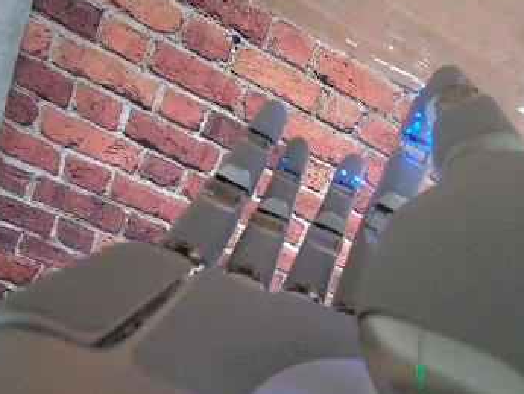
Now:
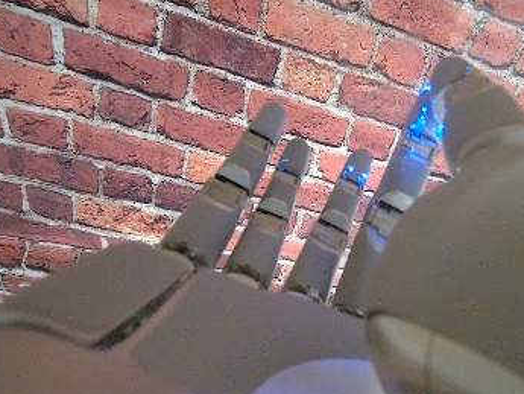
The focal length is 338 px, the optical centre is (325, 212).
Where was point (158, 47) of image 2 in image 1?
[200, 133]
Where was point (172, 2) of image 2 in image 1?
[218, 105]
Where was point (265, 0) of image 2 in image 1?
[285, 115]
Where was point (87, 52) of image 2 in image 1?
[143, 127]
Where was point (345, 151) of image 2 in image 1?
hidden
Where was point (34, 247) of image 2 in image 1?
[46, 270]
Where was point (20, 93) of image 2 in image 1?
[82, 146]
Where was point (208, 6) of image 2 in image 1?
[244, 112]
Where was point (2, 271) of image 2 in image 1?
[10, 288]
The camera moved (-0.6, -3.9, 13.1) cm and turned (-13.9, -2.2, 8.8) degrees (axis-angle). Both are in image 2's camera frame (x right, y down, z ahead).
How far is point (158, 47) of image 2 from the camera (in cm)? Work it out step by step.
Match in image 1: (200, 133)
Lens distortion: small, but non-square pixels can throw off triangulation
Depth ≈ 53.7 cm
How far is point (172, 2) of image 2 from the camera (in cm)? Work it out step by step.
Match in image 1: (218, 105)
Lens distortion: small, but non-square pixels can throw off triangulation
Depth ≈ 51.2 cm
